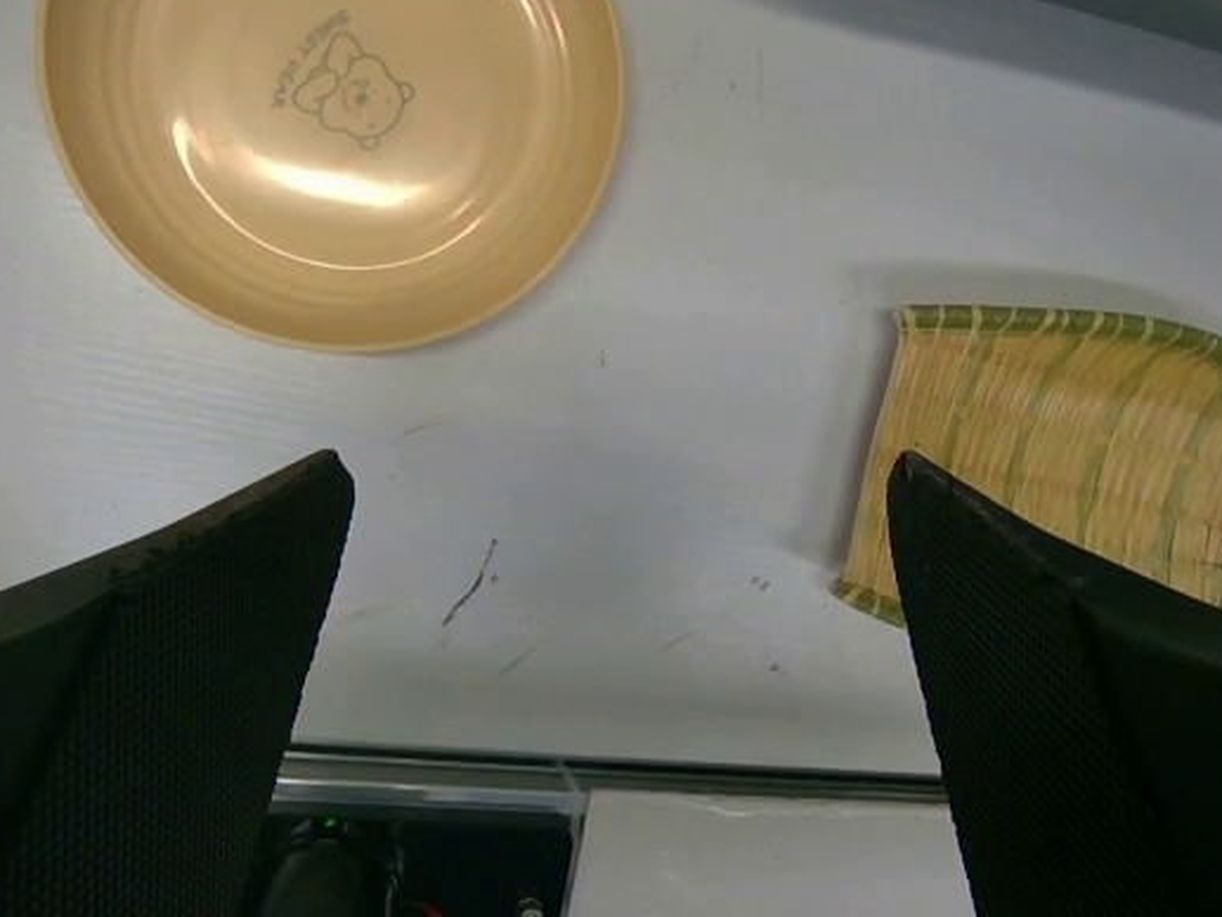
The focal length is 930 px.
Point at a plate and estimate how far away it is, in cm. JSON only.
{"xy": [332, 55], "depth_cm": 34.0}
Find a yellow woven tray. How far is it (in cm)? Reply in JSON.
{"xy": [1131, 433], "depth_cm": 43.2}
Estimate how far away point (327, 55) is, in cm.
34.0
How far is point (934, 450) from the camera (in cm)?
39.7
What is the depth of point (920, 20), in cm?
39.9
